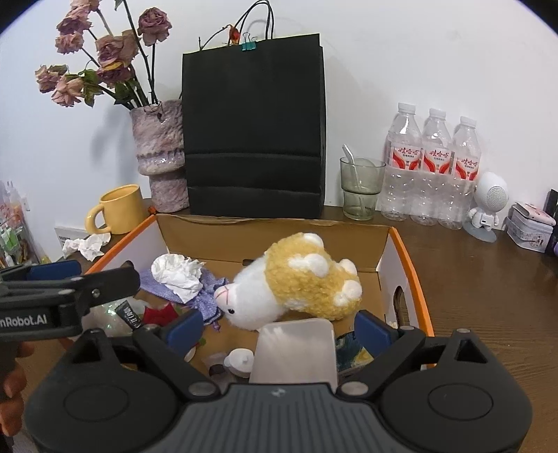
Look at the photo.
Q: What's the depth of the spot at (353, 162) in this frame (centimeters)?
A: 47.9 centimeters.
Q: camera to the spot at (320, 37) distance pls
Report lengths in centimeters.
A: 36.4 centimeters.
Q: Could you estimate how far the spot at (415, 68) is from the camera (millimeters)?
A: 346 millimeters.
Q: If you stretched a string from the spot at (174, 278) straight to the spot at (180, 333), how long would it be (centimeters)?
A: 16.5 centimeters.
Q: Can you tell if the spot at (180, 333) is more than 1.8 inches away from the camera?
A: Yes.
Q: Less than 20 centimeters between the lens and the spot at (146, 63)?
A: No.
